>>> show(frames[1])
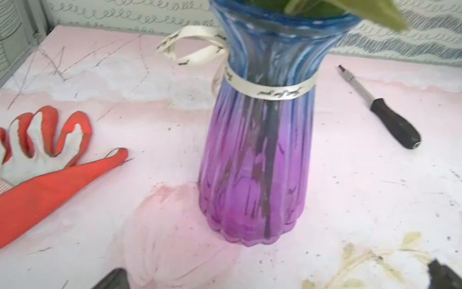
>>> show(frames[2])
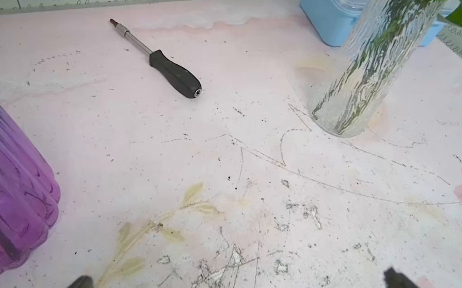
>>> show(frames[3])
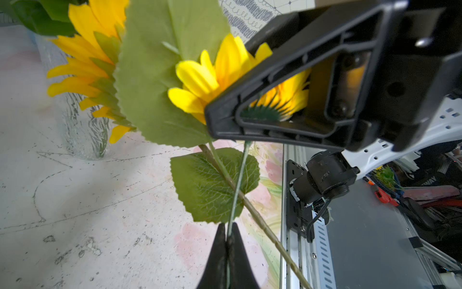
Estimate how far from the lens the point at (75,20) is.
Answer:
Roughly 8.3 cm.
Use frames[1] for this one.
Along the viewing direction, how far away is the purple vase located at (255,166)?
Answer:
Roughly 22.7 cm.
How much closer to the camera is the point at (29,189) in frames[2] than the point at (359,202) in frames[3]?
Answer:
30.3 cm.
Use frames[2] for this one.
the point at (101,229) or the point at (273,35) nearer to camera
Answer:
The point at (101,229).
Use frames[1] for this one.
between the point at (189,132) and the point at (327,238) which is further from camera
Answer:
The point at (189,132).
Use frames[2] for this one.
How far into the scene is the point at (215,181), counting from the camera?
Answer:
Roughly 34.2 cm.
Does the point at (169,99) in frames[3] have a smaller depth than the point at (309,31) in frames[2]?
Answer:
Yes.
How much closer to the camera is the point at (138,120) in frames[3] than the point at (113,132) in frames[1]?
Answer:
31.3 cm.
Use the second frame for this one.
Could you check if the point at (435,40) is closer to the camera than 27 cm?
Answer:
No.
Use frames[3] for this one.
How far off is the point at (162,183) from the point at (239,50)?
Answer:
Roughly 28.1 cm.
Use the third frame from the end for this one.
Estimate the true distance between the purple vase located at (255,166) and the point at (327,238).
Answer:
Roughly 13.3 cm.
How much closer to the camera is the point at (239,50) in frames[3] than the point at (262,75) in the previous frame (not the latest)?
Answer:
38.8 cm.
